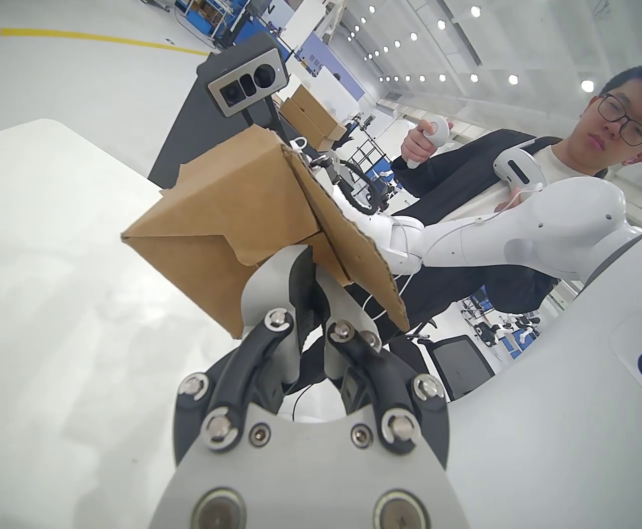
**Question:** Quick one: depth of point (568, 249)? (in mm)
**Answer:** 294 mm.

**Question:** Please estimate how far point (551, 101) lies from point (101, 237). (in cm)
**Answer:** 608.6 cm.

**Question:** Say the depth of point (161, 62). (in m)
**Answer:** 2.529 m.

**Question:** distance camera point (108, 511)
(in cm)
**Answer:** 22.5 cm.

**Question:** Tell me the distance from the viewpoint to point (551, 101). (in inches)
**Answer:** 142.2 in.

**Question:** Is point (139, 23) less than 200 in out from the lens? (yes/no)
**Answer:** Yes.

